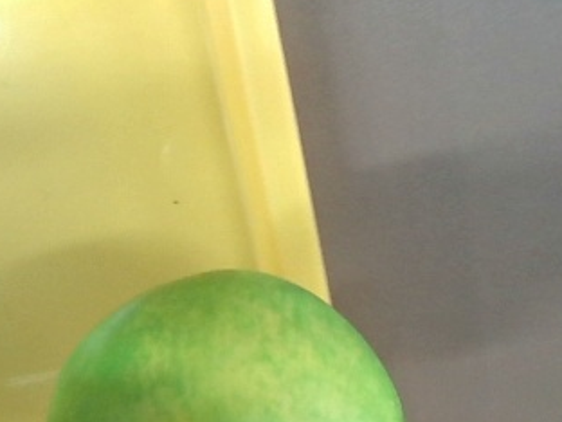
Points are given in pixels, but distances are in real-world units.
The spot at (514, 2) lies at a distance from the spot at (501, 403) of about 16.2 cm.
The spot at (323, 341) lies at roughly 14.2 cm from the camera.
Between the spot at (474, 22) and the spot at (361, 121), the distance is 5.2 cm.
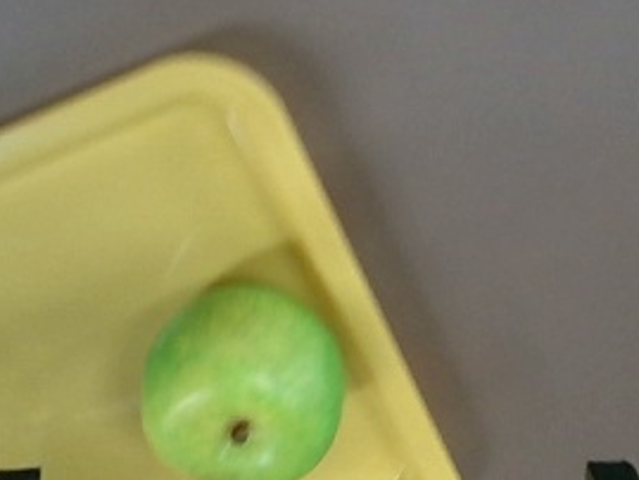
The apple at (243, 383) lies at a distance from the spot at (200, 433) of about 2.7 cm.
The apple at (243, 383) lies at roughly 35.0 cm from the camera.
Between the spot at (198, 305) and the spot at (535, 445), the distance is 18.9 cm.
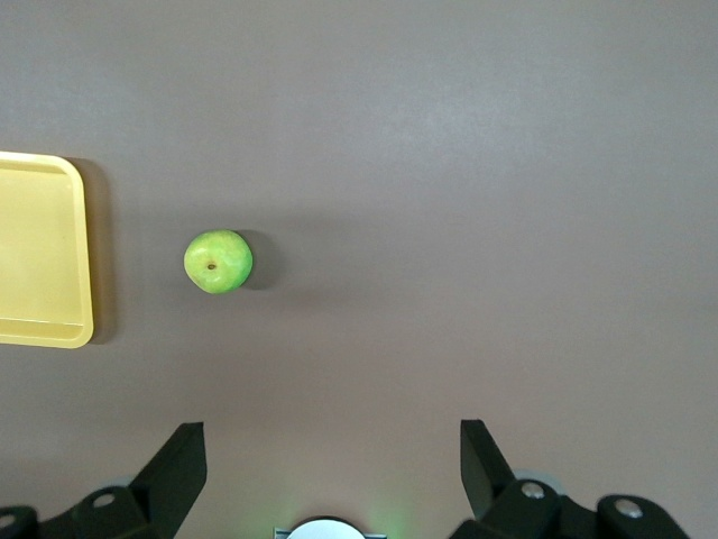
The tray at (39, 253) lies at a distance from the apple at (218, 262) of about 28.2 cm.
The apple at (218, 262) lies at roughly 52.8 cm from the camera.
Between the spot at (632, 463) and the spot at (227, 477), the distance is 62.9 cm.
